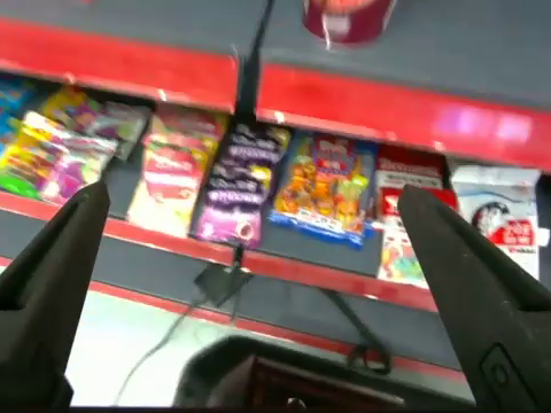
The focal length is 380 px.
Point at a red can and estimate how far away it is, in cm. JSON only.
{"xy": [341, 21], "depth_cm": 26.1}
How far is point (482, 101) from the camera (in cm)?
26.3
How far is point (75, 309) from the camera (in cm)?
9.8
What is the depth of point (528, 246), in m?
0.615
